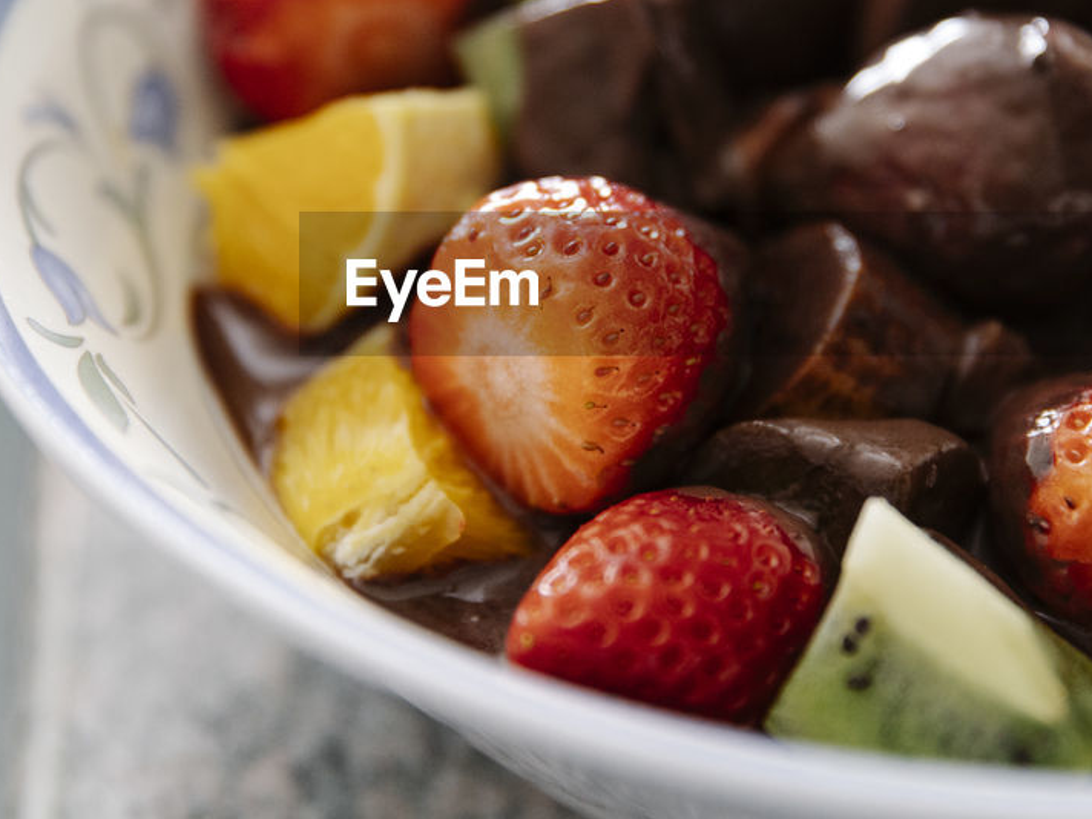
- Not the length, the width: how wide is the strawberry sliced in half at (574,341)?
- The strawberry sliced in half at (574,341) has a width of 2.9 cm.
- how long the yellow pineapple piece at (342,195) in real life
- End to end, the yellow pineapple piece at (342,195) spans about 3.2 cm.
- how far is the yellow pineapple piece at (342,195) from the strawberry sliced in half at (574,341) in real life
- The estimated distance from the yellow pineapple piece at (342,195) to the strawberry sliced in half at (574,341) is 4.0 cm.
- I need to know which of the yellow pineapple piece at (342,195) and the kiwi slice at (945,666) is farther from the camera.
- When the yellow pineapple piece at (342,195) and the kiwi slice at (945,666) are compared by camera distance, the farther is the yellow pineapple piece.
